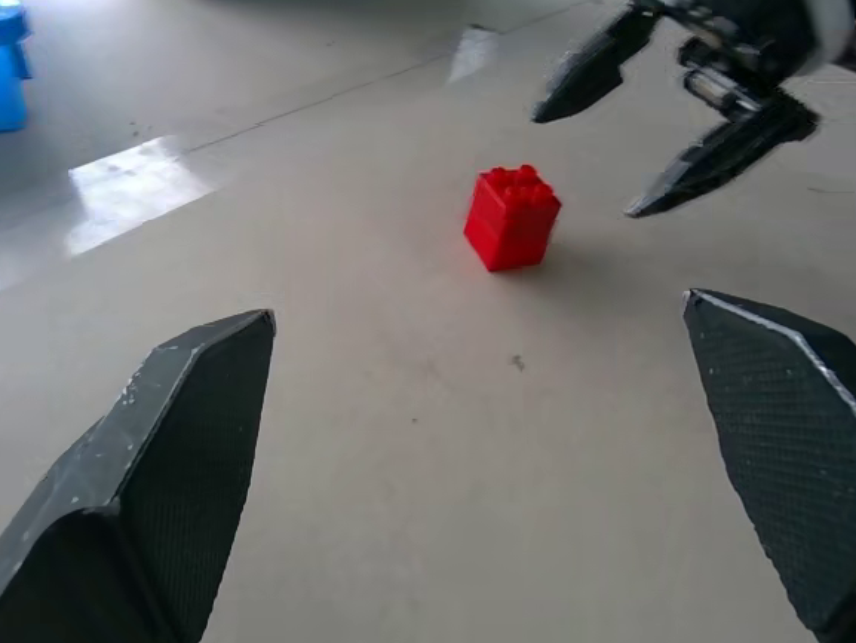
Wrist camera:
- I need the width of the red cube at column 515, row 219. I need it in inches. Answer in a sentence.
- The width across the red cube at column 515, row 219 works out to 1.6 in.
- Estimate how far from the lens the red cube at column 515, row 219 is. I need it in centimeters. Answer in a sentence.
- From where the picture was taken, the red cube at column 515, row 219 is about 26.2 cm away.
